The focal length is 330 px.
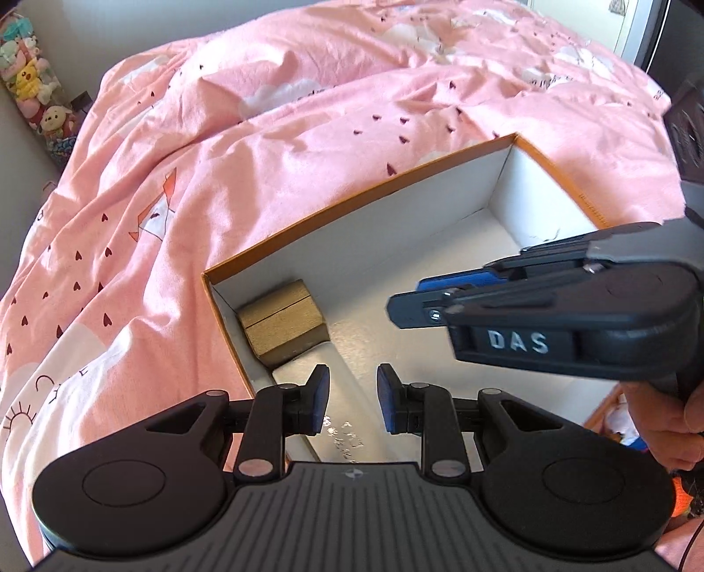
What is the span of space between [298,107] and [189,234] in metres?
0.269

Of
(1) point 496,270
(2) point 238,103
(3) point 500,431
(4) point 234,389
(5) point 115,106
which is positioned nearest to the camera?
(3) point 500,431

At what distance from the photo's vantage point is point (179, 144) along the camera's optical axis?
403mm

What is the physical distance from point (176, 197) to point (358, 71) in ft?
1.147

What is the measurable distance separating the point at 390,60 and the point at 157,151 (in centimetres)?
40.1

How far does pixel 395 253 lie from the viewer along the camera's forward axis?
1.043 feet

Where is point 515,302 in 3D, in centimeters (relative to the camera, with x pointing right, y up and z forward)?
(4.4, -0.2, 8.1)

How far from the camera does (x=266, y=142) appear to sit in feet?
1.235

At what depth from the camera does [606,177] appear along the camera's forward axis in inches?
11.06

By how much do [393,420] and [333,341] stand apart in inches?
7.55

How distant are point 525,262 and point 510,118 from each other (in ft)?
0.969

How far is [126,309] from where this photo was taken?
291 mm

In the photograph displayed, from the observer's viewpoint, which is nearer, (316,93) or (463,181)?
(463,181)

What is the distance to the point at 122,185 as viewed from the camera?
1.155 feet

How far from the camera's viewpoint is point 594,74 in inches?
19.46

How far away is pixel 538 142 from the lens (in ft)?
1.039

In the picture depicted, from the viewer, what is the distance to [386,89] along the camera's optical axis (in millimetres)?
420

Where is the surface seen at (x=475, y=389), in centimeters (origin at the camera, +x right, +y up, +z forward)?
(10.7, -8.4, 26.6)

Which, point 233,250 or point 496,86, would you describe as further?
point 496,86

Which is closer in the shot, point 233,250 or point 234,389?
point 234,389

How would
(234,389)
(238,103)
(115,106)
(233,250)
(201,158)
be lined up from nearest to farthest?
(234,389) → (233,250) → (201,158) → (238,103) → (115,106)

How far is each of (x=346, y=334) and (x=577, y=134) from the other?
1.177 ft

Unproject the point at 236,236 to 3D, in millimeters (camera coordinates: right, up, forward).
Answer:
(-118, 58, 314)
